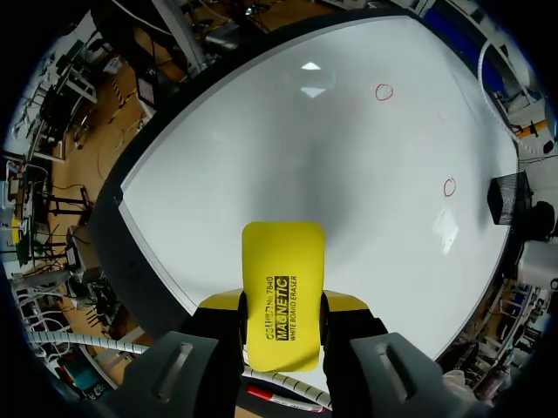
**Does this frame include the light-looking yellow eraser block?**
yes

**At which pixel can you see a yellow rectangular eraser, and how far away, in centimetres?**
column 283, row 297, 8.8 cm

**Compute the norm of the vector from the surface at column 394, row 111 to the surface at column 189, row 213.**
approx. 28.3 cm

**Could you estimate how far the surface at column 348, row 206 is from the camera?**
approx. 18.0 cm

